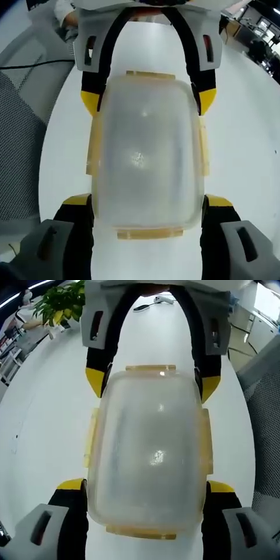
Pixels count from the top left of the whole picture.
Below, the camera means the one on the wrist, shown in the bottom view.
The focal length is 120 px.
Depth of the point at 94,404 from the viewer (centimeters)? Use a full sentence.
In this image, the depth of the point at 94,404 is roughly 22.0 cm.
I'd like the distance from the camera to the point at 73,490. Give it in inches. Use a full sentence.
The z-distance from the camera to the point at 73,490 is 2.9 in.
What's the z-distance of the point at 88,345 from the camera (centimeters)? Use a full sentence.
From the lens, the point at 88,345 is about 8.4 cm away.
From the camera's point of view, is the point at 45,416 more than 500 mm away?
nope
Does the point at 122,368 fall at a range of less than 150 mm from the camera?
nope
